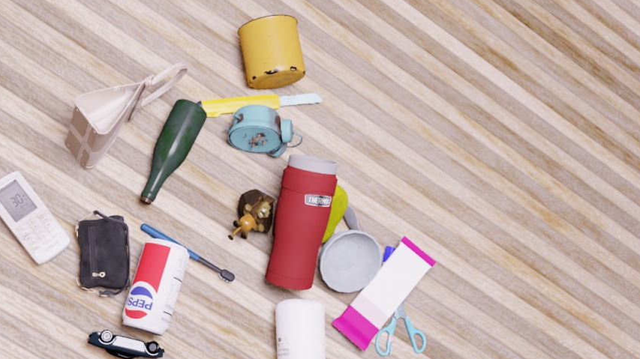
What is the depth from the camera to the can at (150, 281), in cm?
102.0
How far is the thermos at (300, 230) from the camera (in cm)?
107.6
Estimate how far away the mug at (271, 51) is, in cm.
114.1
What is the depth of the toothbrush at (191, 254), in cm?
107.1
